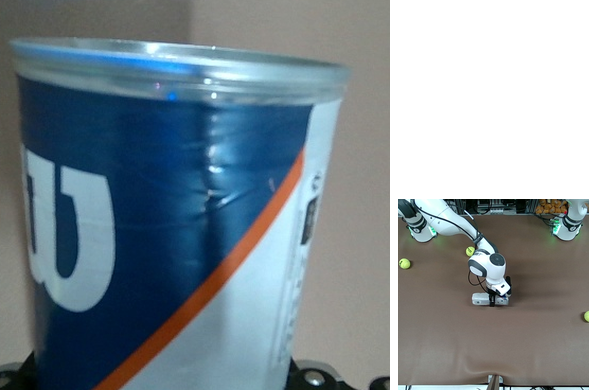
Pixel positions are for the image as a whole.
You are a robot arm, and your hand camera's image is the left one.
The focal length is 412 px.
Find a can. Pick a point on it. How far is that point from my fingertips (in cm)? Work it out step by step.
Where the fingertips would meet: at (163, 332), depth ≈ 16.4 cm
Can: at (166, 234), depth ≈ 8.4 cm
Ahead = object depth - fingertip depth = 8.4 - 16.4 = -8.0 cm
Right of the fingertips ≈ 0.6 cm
Down from the fingertips ≈ -4.9 cm
Straight-line distance = sqrt(ahead^2 + right^2 + down^2) = sqrt((-8.0)^2 + 0.6^2 + (-4.9)^2) = 9.4 cm
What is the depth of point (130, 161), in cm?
8.1
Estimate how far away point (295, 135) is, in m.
0.091
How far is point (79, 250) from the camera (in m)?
0.088
